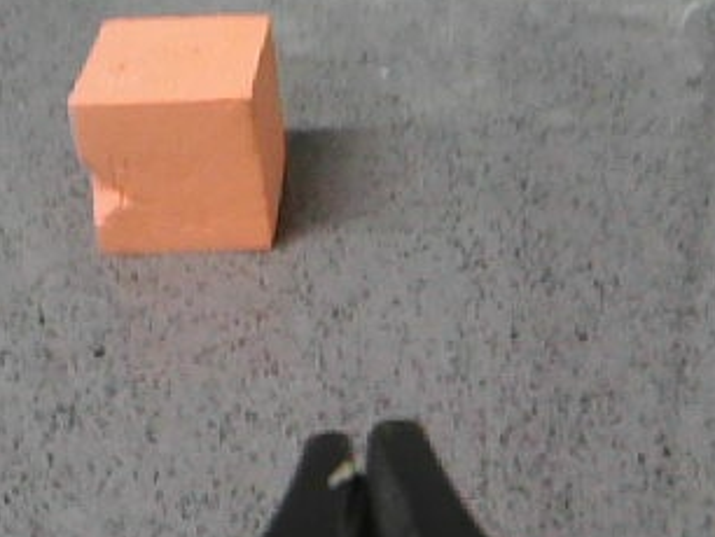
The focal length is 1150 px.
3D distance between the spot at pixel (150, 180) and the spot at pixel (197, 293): 1.6 in
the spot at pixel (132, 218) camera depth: 15.3 in
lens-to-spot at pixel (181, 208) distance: 15.1 in
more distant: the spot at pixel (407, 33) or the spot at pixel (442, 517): the spot at pixel (407, 33)
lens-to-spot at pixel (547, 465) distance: 12.3 in
